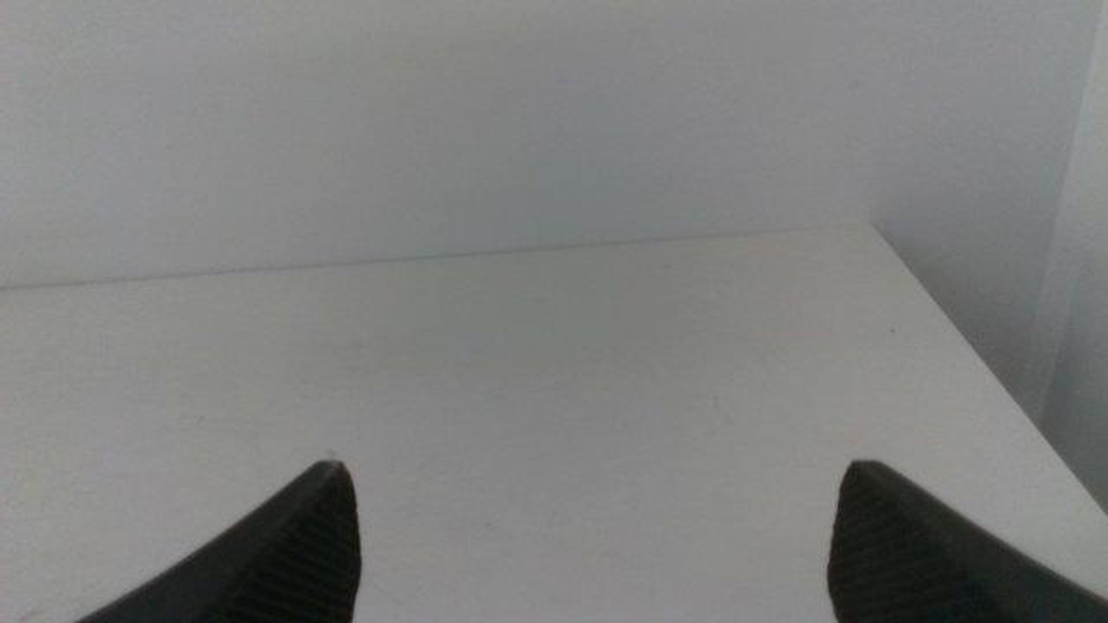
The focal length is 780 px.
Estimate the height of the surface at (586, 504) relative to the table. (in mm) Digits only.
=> 0
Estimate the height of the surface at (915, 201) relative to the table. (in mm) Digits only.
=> 18
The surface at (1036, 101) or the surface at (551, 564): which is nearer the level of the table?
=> surface at (551, 564)
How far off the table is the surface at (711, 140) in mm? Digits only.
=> 75
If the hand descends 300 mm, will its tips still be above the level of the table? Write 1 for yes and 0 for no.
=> 0
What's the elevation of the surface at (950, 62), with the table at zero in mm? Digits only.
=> 124
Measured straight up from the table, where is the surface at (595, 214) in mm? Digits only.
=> 19
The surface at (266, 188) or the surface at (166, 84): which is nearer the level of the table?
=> surface at (266, 188)
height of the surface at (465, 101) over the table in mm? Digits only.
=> 116
